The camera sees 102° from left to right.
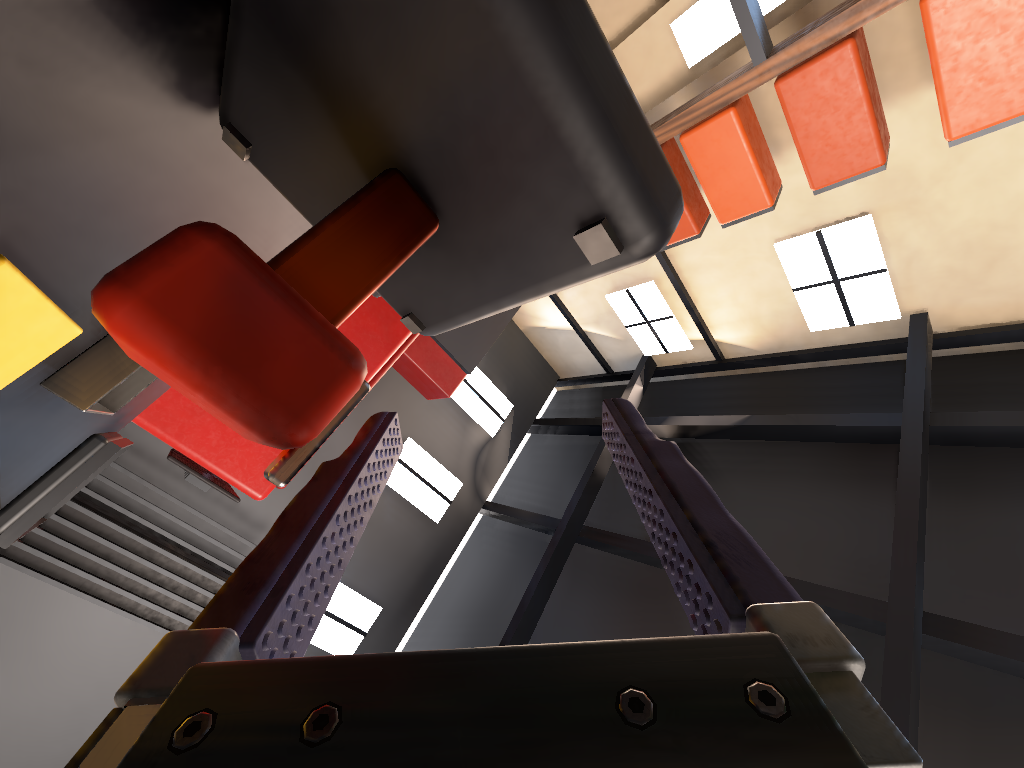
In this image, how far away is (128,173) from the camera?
0.528 ft

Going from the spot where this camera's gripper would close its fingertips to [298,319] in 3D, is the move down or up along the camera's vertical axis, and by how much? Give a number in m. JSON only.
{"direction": "up", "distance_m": 0.031}

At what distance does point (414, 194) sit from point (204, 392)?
86mm

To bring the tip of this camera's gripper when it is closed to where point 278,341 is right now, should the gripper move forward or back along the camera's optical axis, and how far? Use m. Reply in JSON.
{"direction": "back", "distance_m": 0.074}

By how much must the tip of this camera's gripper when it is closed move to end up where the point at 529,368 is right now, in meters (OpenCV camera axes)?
(0.263, -0.245, 5.960)

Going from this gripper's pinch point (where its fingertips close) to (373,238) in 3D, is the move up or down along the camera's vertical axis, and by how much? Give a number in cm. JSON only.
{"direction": "up", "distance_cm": 6.0}

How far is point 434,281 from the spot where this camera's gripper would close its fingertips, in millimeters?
66

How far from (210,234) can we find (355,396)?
0.178ft

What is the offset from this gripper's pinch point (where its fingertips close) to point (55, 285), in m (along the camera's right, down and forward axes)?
(-0.205, -0.061, 0.022)

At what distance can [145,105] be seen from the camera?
137mm

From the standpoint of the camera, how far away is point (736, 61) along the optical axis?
265.7cm

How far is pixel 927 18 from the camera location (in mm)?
1745

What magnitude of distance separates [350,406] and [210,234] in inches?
2.17

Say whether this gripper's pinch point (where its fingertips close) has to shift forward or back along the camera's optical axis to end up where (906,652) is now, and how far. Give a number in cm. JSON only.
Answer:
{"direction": "forward", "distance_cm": 183.3}

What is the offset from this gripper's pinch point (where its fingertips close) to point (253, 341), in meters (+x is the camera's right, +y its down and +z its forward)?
(-0.052, -0.025, -0.077)

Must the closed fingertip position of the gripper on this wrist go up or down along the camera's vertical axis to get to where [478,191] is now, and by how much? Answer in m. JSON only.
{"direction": "up", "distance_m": 0.074}

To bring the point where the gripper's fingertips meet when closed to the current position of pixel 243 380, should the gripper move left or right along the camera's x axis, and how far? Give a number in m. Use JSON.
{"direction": "left", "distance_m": 0.053}

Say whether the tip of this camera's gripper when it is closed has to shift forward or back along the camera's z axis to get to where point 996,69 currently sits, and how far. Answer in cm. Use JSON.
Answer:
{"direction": "forward", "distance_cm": 158.5}

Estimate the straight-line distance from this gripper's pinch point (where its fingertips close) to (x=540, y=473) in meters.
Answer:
5.59

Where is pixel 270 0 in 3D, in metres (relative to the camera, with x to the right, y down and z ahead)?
(-0.065, -0.104, 0.112)
